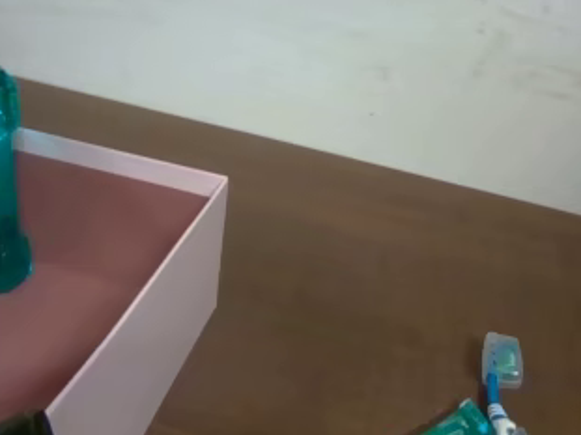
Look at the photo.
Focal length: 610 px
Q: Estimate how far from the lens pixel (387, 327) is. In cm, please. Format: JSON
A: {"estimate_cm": 40.0}
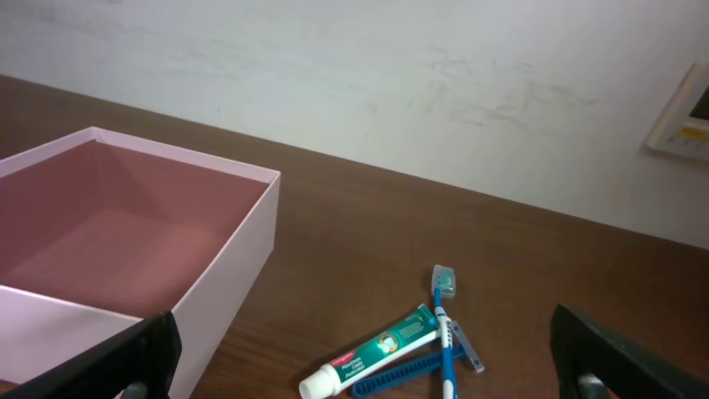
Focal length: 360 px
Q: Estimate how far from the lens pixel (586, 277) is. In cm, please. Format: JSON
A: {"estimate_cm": 46.0}
